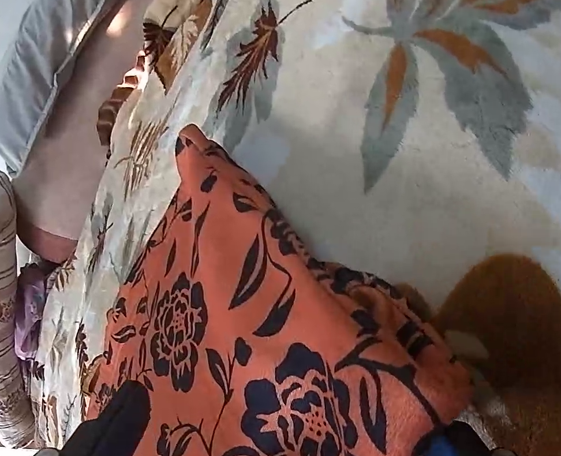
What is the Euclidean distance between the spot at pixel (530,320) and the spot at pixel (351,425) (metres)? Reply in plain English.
As the crow flies, the spot at pixel (530,320) to the spot at pixel (351,425) is 0.066 m.
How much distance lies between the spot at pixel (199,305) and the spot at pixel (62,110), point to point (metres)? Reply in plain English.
The straight-line distance between the spot at pixel (199,305) and the spot at pixel (62,110) is 0.557 m.
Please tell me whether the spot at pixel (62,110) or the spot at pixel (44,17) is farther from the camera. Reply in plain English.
Out of the spot at pixel (62,110) and the spot at pixel (44,17), the one further from the camera is the spot at pixel (62,110).
